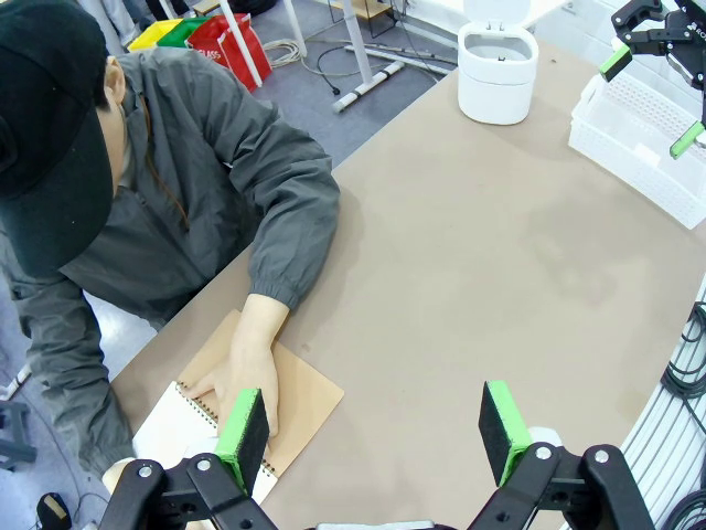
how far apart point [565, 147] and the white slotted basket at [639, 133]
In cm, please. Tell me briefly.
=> Roughly 18.3 cm.
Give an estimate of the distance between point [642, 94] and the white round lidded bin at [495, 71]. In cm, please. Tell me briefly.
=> ~32.2 cm
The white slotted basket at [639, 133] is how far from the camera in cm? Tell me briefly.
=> Looks like 58.0 cm.
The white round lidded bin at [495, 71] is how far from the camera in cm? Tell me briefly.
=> Roughly 53.0 cm.
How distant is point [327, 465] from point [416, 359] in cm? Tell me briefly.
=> Straight line: 17.4 cm.
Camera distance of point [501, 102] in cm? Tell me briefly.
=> Close to 58.2 cm.
